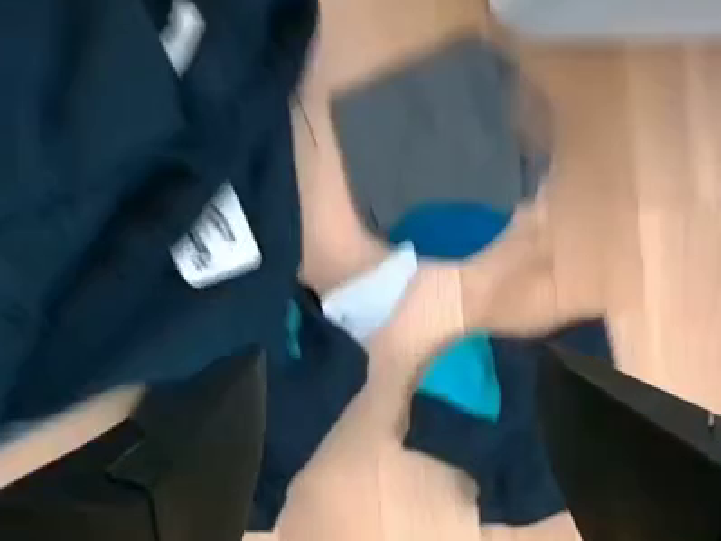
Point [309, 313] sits 262 mm from the camera.
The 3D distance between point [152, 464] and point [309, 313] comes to 201 mm.
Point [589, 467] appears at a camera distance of 86 mm.
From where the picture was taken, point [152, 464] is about 61 mm away.
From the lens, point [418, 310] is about 291 mm away.
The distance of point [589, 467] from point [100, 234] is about 213 mm.
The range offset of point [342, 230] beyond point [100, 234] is 50 mm.
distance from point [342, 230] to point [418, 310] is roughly 54 mm
